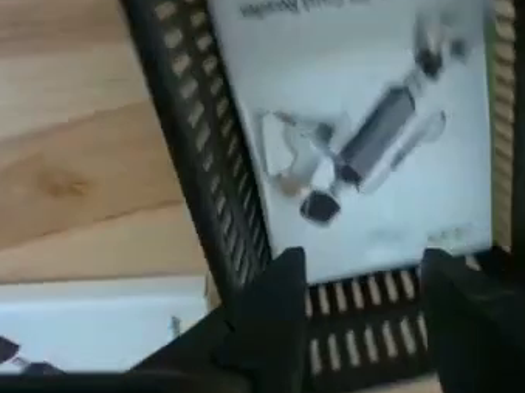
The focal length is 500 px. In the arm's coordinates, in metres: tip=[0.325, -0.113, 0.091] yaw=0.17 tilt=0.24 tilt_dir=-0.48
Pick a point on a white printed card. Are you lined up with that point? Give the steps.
White printed card: pixel (353, 101)
Spot straight below the gripper: (294, 103)
Gap right in the image: about 0.025 m
Gap up in the image: about 0.000 m
Image right, in the arm's axes = (cos(yaw), sin(yaw)) = (cos(0.17), sin(0.17)) = (0.986, 0.169)
Image up, in the arm's axes = (-sin(yaw), cos(yaw)) = (-0.169, 0.986)
Move = gap right * image right + gap up * image up = 0.025 * (0.986, 0.169) + 0.000 * (-0.169, 0.986) = (0.025, 0.004) m
New position = tip + move = (0.325, -0.113) + (0.025, 0.004) = (0.350, -0.109) m
Distance to move = sqrt(0.025^2 + 0.004^2) = 0.025 m
Lined up (within 0.02 m)? 0.025 >= 0.02, so no
